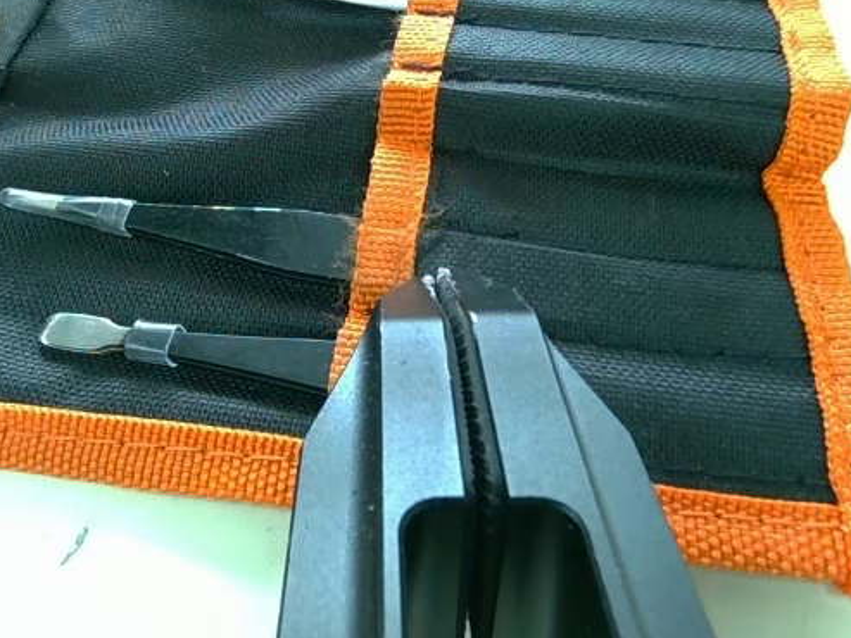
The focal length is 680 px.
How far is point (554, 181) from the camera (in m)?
0.12
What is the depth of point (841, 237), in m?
0.10
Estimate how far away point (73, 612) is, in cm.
9.0
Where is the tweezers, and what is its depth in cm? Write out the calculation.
Position in the image: (301, 243)
Opposite edges: (21, 211), (350, 249)
Size in the image = √((350 - 21)² + (249 - 211)²) = 331 px
Actual size ≈ 5.8 cm
Depth = focal length × actual size / size in the image = 680 × 5.8 / 331 = 11.9 cm
